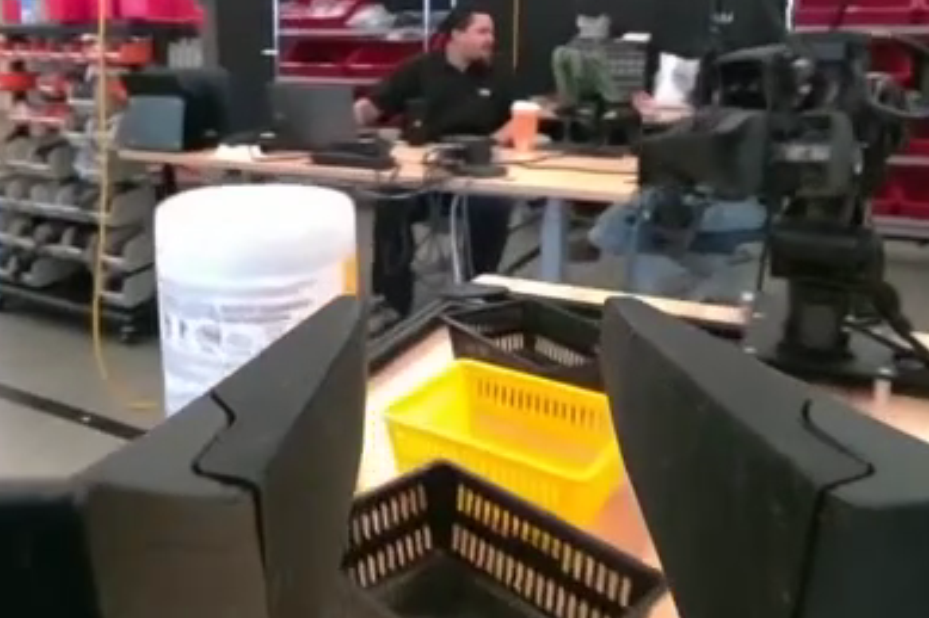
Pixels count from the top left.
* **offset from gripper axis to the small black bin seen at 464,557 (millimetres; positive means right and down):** (14, 279)
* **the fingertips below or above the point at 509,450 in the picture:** above
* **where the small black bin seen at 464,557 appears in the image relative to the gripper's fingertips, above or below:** below
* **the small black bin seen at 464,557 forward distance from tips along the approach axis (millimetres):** 242
